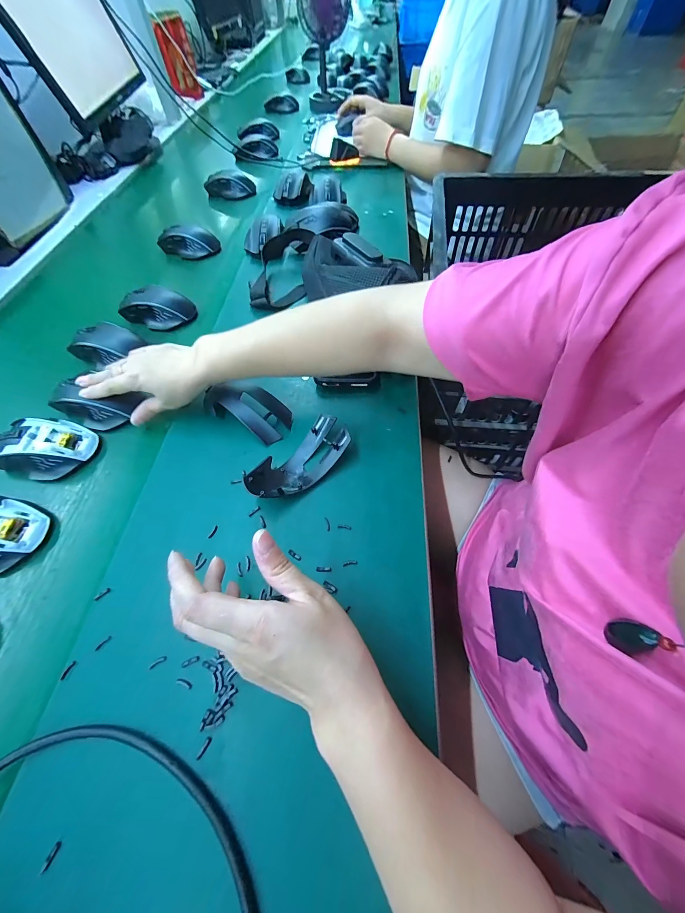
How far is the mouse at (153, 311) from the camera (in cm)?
49.5
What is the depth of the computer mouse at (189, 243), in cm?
59.6
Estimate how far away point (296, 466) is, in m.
0.324
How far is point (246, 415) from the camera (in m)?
0.365
